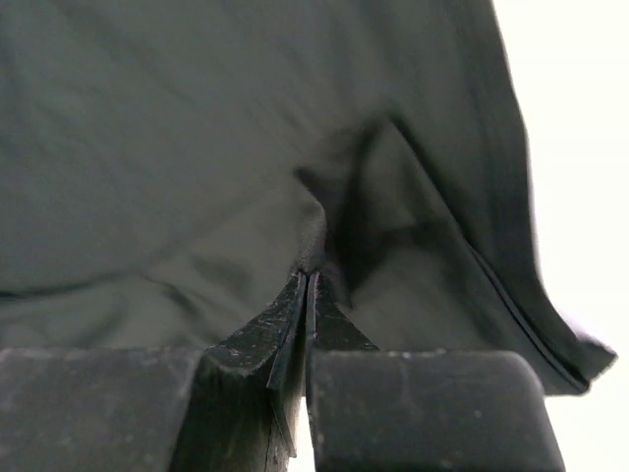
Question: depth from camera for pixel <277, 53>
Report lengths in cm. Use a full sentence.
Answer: Measured from the camera, pixel <277, 53> is 16.6cm away.

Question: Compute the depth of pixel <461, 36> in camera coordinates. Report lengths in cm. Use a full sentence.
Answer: Pixel <461, 36> has a depth from the camera of 14.2cm.

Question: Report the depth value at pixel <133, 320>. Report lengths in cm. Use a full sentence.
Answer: The estimated depth of pixel <133, 320> from the camera is 24.7cm.

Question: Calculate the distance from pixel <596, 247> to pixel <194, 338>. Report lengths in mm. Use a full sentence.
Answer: Between pixel <596, 247> and pixel <194, 338>, the distance is 209mm.

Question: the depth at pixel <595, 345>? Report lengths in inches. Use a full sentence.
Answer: Pixel <595, 345> has a depth from the camera of 6.3in.

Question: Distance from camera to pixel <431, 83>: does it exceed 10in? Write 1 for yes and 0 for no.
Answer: 0

